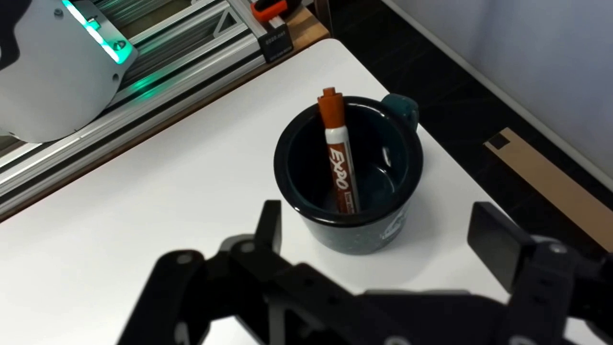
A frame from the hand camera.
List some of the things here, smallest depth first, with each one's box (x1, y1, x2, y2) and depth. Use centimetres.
- brown expo marker: [318, 88, 360, 214], 25.1 cm
- dark green mug: [274, 94, 423, 254], 28.5 cm
- brown cardboard strip: [484, 128, 613, 252], 99.4 cm

